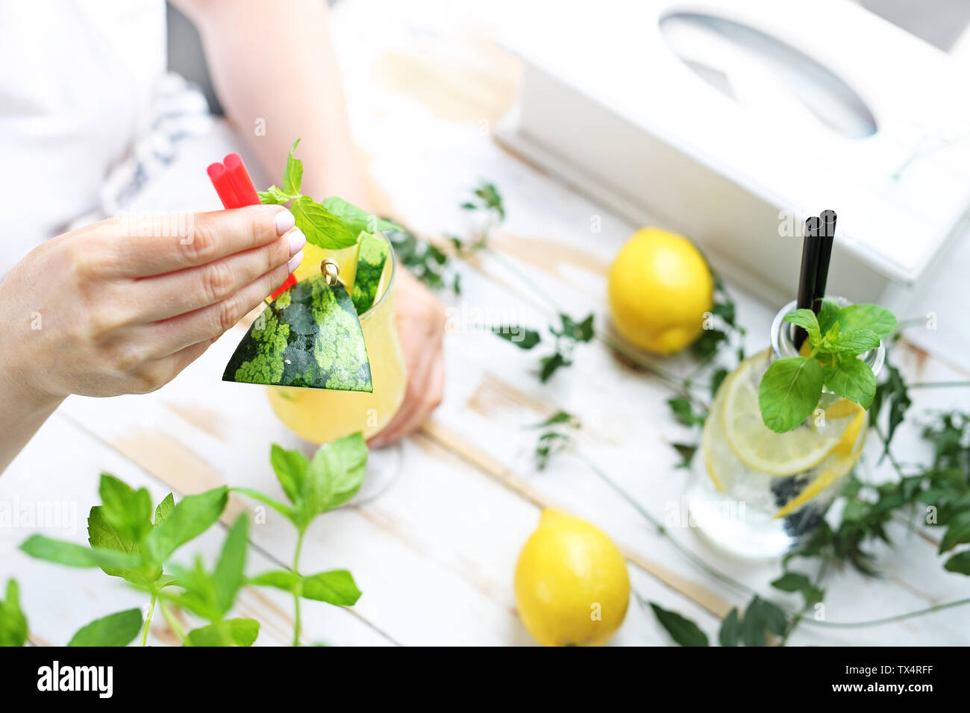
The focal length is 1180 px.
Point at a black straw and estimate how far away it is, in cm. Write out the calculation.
Location: (807, 274)
Endpoints: (799, 348), (814, 216)
Span in pixels = sqrt((814 - 799)**2 + (348 - 216)**2) = 133 px
Physical span ~ 6.5 cm
Distance from the camera = focal length * physical span / span in pixels = 1180 * 6.5 / 133 = 57.7 cm
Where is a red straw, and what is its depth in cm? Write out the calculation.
Location: (239, 194)
Endpoints: (224, 159), (286, 289)
Span in pixels = sqrt((286 - 224)**2 + (289 - 159)**2) = 144 px
Physical span ~ 6.5 cm
Distance from the camera = focal length * physical span / span in pixels = 1180 * 6.5 / 144 = 53.3 cm
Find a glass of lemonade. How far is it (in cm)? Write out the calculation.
Location: (354, 405)
Endpoints: (358, 500), (377, 234)
Span in pixels = sqrt((377 - 358)**2 + (500 - 234)**2) = 267 px
Physical span ~ 15.4 cm
Distance from the camera = focal length * physical span / span in pixels = 1180 * 15.4 / 267 = 68.1 cm
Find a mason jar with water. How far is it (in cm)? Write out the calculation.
Location: (768, 463)
Endpoints: (727, 550), (846, 302)
Span in pixels = sqrt((846 - 727)**2 + (550 - 302)**2) = 275 px
Physical span ~ 16.6 cm
Distance from the camera = focal length * physical span / span in pixels = 1180 * 16.6 / 275 = 71.2 cm
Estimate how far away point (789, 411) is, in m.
0.590
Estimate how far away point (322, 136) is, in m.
0.812
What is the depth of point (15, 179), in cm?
76.7
